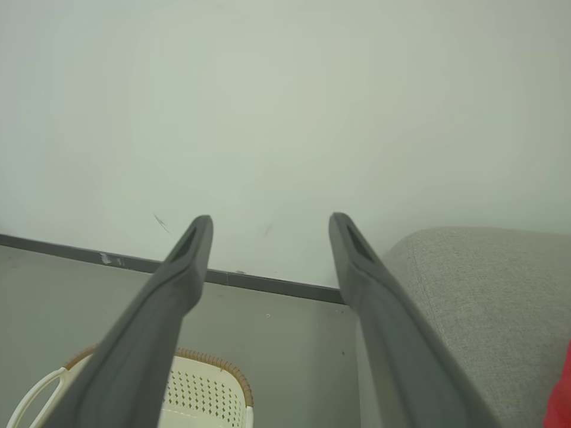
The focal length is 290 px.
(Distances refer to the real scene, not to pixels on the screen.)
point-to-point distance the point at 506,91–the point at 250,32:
0.365 meters
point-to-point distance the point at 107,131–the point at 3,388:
0.537 meters
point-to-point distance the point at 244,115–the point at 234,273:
0.386 meters
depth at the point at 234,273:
0.715 meters
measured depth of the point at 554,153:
0.454 meters
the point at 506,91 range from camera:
0.421 meters
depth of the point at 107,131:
0.553 meters
